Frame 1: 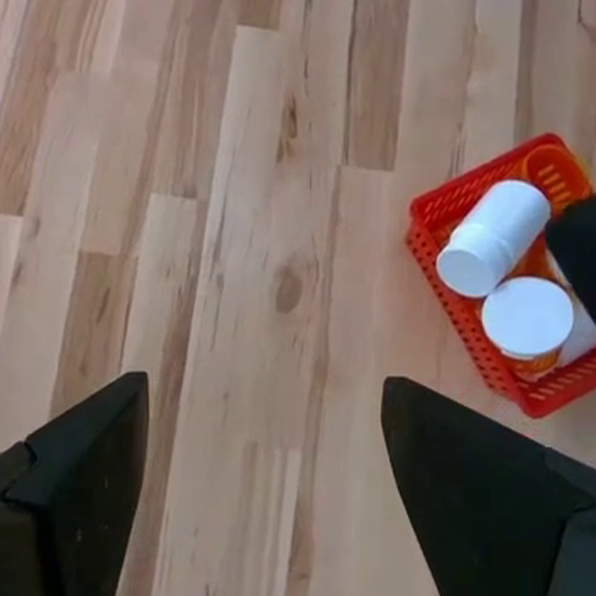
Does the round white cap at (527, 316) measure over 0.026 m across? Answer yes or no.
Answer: Yes
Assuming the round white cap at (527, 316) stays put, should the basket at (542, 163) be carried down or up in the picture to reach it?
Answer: Down
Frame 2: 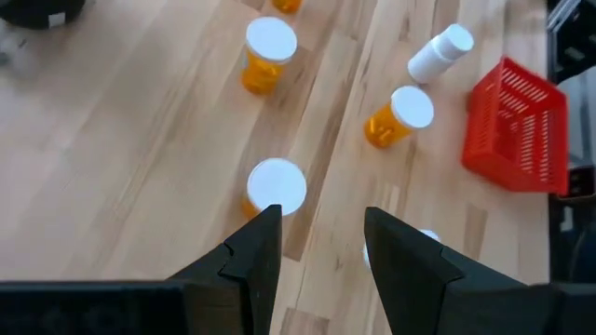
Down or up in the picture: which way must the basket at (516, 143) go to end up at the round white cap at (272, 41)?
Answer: Up
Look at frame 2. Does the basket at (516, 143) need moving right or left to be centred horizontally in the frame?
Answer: Left
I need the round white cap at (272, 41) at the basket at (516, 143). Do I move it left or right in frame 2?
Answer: Right
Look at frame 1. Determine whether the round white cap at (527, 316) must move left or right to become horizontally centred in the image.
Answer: Left
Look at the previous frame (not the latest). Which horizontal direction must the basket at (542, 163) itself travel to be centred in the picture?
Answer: Left
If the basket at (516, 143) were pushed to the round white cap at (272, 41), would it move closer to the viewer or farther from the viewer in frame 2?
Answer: Closer
